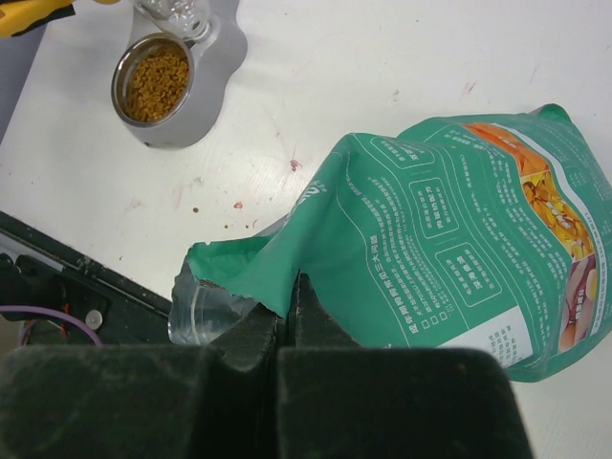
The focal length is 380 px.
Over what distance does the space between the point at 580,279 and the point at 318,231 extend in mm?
177

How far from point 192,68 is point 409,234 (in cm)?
41.5

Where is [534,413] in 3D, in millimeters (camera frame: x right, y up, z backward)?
(231, -187, -380)

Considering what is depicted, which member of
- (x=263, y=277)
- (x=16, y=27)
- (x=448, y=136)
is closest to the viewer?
(x=263, y=277)

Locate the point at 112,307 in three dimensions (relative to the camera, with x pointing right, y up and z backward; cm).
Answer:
(-28.8, -11.1, -54.6)

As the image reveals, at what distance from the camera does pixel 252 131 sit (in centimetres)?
51.0

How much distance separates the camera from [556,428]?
373mm

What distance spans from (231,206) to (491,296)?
379mm

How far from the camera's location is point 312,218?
14.7 cm

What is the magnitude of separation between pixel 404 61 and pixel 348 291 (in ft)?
1.276

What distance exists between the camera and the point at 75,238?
58.1 centimetres

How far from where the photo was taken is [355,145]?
0.202 metres

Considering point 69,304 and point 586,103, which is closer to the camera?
point 586,103

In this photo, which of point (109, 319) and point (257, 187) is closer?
point (257, 187)

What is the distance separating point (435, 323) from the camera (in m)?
0.174

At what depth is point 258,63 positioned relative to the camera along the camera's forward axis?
1.702 ft

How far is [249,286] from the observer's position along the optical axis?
12.0 cm
